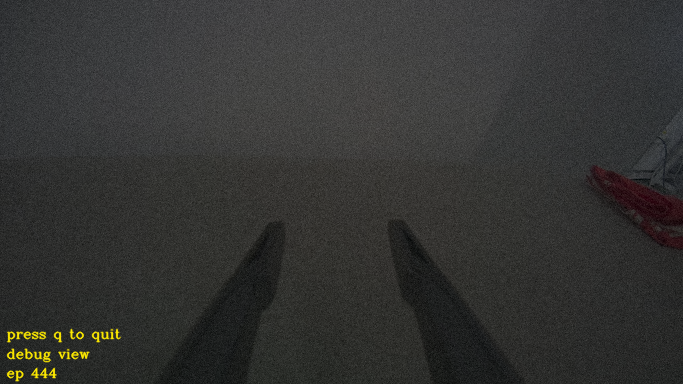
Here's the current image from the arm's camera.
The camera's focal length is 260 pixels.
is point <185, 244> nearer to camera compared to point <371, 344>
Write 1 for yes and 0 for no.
0
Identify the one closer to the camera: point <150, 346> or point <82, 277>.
point <150, 346>
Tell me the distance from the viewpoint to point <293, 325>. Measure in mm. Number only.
154
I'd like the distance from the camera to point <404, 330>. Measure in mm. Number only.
159
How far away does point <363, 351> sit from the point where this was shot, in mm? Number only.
148
